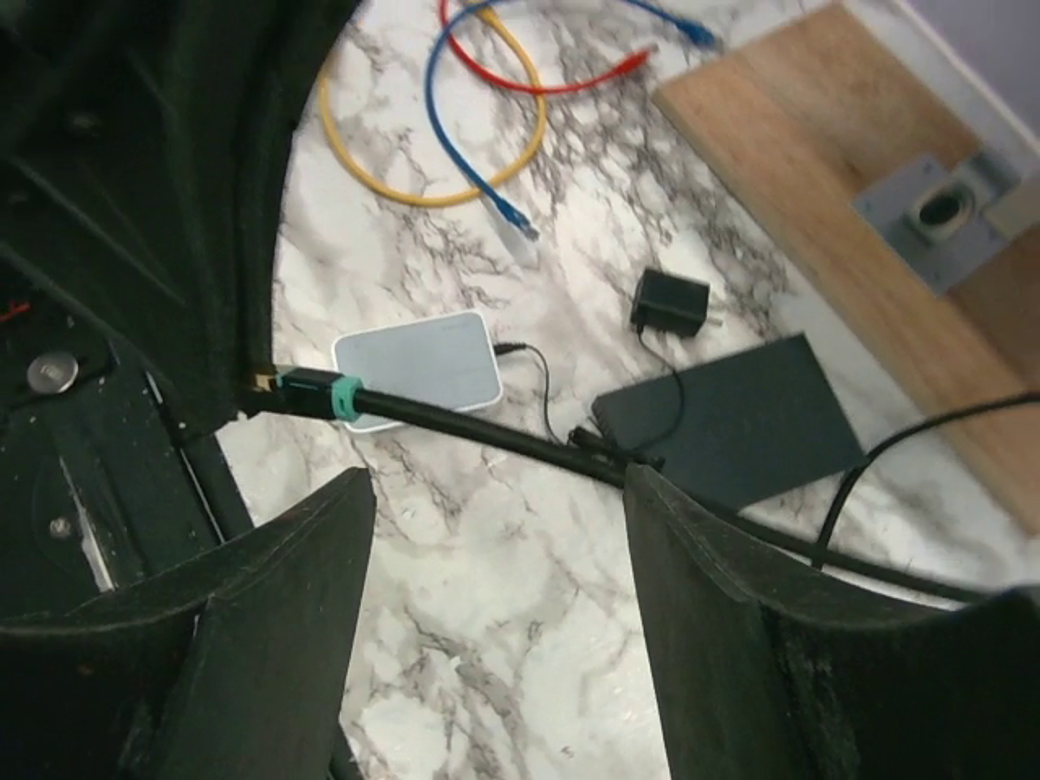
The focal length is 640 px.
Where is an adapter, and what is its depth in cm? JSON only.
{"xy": [670, 301], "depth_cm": 44.2}
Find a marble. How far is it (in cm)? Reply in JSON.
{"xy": [499, 665], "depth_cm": 38.2}
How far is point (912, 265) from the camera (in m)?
0.486
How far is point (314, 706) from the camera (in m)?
0.103
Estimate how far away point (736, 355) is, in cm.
43.6
